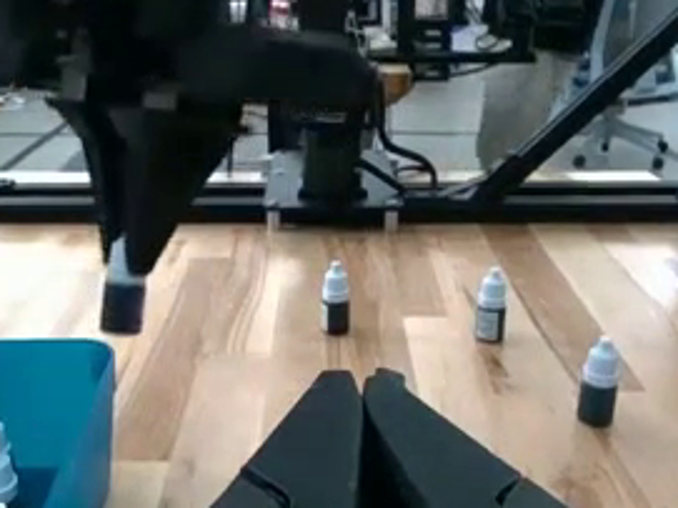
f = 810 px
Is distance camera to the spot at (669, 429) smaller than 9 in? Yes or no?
no
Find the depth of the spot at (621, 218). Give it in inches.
33 in
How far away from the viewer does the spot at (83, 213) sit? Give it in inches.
34 in
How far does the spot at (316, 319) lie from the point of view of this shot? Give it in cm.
59 cm
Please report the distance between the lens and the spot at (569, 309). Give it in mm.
610 mm
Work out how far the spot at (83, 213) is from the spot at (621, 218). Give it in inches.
22 in
